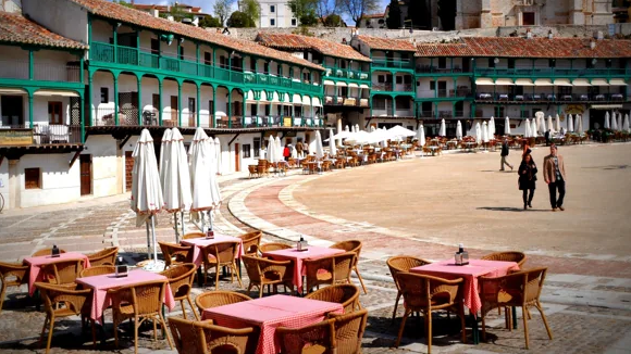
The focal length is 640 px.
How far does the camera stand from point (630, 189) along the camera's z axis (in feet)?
78.7

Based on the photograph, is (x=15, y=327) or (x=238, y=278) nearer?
(x=15, y=327)

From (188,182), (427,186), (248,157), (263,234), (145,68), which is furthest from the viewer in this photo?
(248,157)

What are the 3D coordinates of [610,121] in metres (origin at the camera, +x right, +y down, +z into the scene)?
(28.50, -5.40, 62.98)

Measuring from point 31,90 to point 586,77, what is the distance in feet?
210

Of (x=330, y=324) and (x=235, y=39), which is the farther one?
(x=235, y=39)

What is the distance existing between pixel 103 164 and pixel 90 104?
311 centimetres

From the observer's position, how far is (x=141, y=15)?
3828 cm

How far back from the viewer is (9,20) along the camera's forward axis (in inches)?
1203

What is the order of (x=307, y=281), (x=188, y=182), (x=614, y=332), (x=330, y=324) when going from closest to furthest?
(x=330, y=324), (x=614, y=332), (x=307, y=281), (x=188, y=182)

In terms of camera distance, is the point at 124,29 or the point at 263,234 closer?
the point at 263,234

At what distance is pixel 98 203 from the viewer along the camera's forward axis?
28.7 m

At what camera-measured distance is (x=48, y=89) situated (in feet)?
97.5

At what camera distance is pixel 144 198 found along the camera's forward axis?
500 inches

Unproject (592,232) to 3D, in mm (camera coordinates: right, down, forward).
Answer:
(6659, 1350, 15646)

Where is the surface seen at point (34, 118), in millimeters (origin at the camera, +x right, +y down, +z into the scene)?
(-13159, -2724, 29772)

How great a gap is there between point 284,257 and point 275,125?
4158cm

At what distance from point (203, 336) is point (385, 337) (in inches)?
123

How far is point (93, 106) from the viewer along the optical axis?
3266 centimetres

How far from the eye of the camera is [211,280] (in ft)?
39.9

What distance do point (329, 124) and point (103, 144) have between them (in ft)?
122

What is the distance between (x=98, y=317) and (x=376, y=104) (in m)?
66.8

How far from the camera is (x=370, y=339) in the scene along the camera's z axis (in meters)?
7.94
